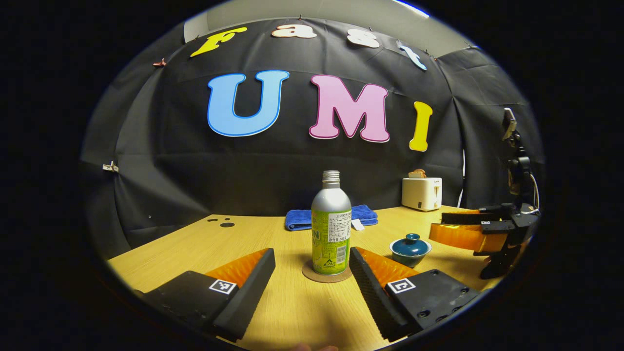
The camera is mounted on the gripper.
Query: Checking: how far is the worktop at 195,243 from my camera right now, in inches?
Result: 11.6 inches
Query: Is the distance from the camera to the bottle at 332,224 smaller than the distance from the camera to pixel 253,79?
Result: yep
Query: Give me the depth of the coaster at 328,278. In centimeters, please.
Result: 21.7 centimeters
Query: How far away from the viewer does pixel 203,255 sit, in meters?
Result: 0.254 meters
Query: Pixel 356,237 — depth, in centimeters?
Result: 38.7 centimeters
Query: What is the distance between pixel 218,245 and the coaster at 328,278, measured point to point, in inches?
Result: 11.2 inches
